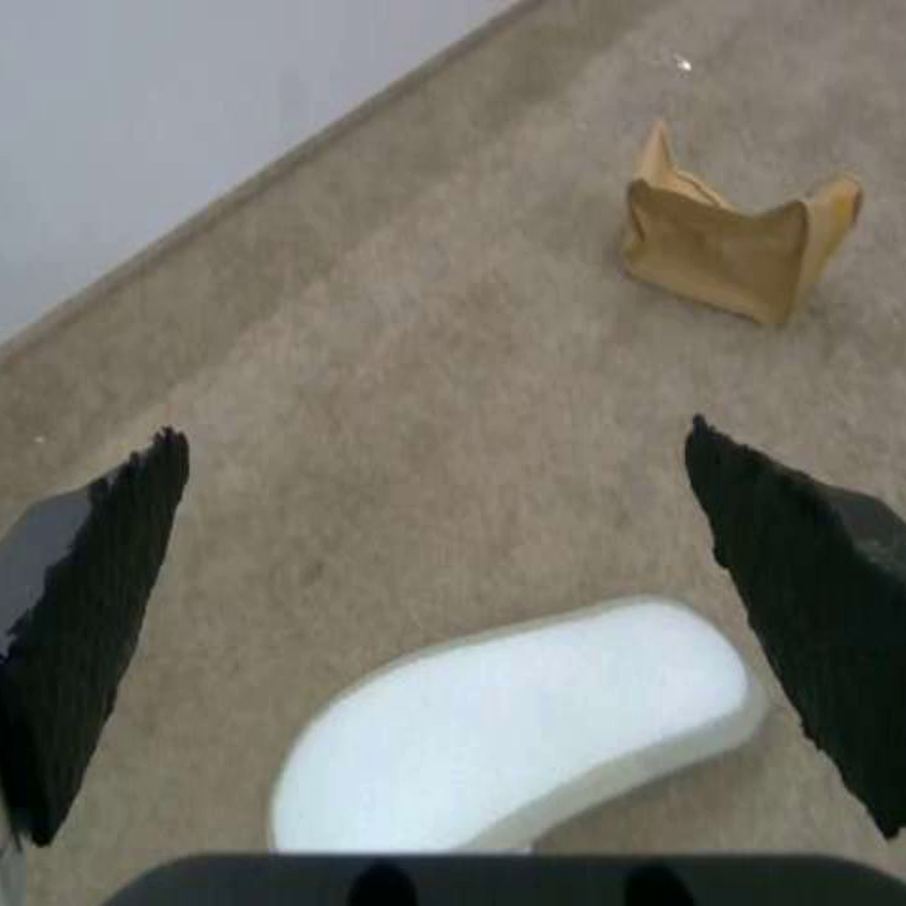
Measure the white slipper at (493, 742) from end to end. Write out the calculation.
True size ~ 25.8 cm
Endpoints: (271, 802), (750, 675)
Size in the image = sqrt((750 - 271)**2 + (802 - 675)**2) = 496 px
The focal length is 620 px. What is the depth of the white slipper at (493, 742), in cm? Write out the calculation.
Distance = focal length * true size / size in the image = 620 * 25.8 / 496 = 32.2 cm
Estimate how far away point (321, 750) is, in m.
0.324
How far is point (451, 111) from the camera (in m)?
0.720
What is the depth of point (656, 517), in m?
0.408
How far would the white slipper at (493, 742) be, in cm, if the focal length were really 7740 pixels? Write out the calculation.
Distance = focal length * true size / size in the image = 7740 * 25.8 / 496 = 402.6 cm
